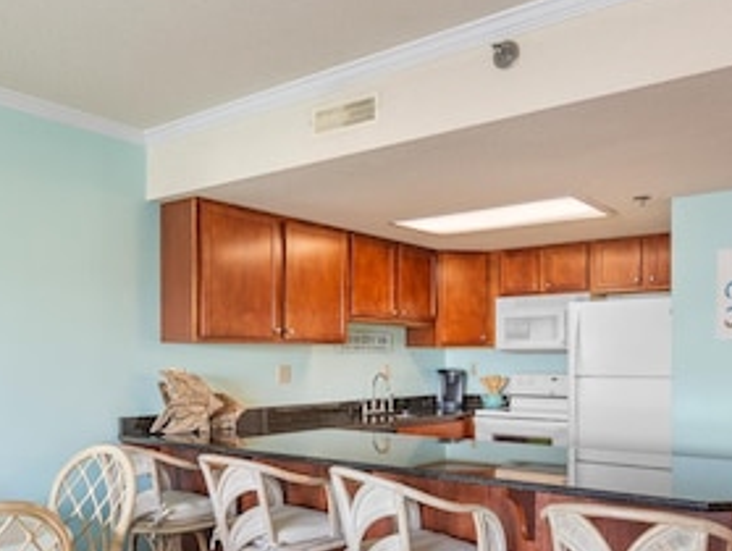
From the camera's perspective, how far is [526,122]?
243 centimetres

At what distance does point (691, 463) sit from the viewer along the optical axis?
2.35 m

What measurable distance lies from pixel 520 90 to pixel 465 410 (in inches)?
142

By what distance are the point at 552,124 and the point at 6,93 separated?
2397mm

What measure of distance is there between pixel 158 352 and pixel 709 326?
2.91 m

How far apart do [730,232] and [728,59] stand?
1673 millimetres

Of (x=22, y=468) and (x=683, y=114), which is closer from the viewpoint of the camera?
(x=683, y=114)

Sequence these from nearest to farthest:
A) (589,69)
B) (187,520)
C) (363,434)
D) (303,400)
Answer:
(589,69) < (187,520) < (363,434) < (303,400)

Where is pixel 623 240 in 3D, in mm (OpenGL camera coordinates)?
(1798, 222, -4699)

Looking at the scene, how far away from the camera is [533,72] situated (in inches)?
92.0

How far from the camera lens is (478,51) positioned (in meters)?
2.48

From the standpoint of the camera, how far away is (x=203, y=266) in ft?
12.0

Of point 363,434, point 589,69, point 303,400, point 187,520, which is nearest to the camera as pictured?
point 589,69

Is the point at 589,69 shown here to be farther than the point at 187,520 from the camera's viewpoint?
No

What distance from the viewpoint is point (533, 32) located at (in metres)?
2.34

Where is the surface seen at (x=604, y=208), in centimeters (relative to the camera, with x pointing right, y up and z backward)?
(134, 35, -378)

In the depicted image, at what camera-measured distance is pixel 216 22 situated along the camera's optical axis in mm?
2506

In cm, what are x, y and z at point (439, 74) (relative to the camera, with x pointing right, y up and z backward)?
(28, 72, -258)

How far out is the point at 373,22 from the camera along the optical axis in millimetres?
2460

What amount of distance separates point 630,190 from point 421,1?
1.63 m

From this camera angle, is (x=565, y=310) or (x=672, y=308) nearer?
(x=672, y=308)

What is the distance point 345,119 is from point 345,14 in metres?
0.52

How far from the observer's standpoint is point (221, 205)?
149 inches
